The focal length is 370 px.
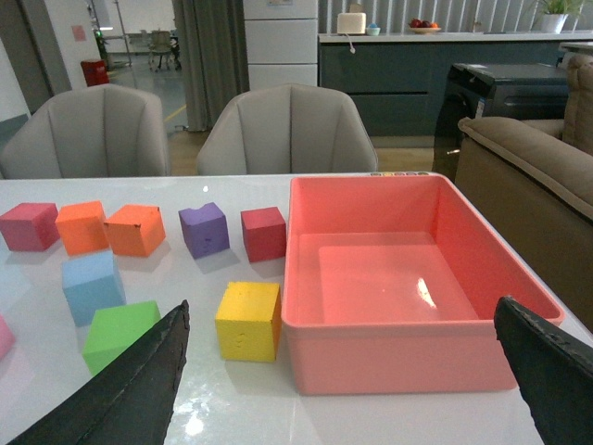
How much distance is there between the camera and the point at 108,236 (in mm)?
576

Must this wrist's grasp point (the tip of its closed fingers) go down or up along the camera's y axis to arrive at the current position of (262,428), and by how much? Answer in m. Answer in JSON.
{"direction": "down", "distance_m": 0.167}

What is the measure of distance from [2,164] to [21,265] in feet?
2.159

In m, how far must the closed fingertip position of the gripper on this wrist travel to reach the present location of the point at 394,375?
0.287

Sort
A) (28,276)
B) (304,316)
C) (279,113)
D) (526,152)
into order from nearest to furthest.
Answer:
(304,316) < (28,276) < (279,113) < (526,152)

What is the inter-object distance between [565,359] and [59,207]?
0.872 meters

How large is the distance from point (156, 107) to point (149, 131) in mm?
76

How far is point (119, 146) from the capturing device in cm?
109.3

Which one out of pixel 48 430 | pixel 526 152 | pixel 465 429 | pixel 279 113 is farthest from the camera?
pixel 526 152

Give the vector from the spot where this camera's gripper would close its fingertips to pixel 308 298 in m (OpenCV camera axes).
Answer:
(0.007, 0.073, 0.396)

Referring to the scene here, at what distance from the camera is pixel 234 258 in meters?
0.582

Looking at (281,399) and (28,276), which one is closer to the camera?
(281,399)

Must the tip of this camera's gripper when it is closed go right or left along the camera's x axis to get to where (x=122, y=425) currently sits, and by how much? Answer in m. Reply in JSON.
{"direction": "left", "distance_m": 0.041}

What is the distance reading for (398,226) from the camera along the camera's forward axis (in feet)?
2.061

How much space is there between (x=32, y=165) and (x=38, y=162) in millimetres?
16

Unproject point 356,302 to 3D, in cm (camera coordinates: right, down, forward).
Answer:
(7.8, 10.0, 48.7)

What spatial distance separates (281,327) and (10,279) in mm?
429

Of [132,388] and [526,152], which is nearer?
[132,388]

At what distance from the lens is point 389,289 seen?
0.508m

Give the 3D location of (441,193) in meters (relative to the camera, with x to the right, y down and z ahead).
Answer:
(0.230, -0.054, 0.587)

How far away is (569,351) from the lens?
75mm

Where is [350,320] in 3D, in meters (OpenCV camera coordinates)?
(0.067, 0.116, 0.459)

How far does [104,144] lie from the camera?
1117mm

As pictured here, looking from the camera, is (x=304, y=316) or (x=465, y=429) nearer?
(x=465, y=429)

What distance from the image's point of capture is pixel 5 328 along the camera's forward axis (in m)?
0.420

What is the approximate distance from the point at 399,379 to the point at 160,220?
44.9 cm

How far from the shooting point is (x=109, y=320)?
0.376 meters
